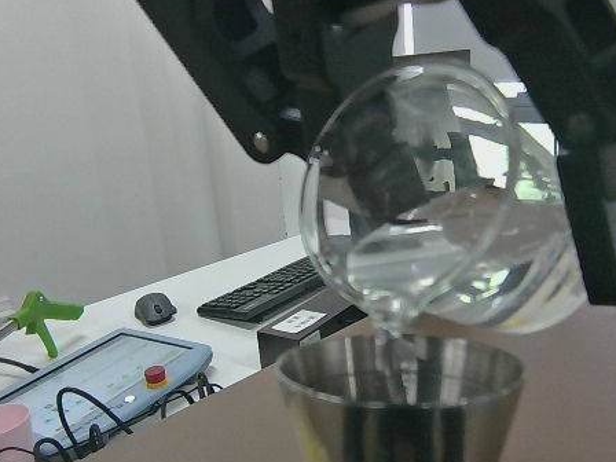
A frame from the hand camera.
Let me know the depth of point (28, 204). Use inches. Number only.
97.7
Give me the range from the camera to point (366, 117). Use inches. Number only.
6.0
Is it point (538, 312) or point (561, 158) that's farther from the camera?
point (538, 312)
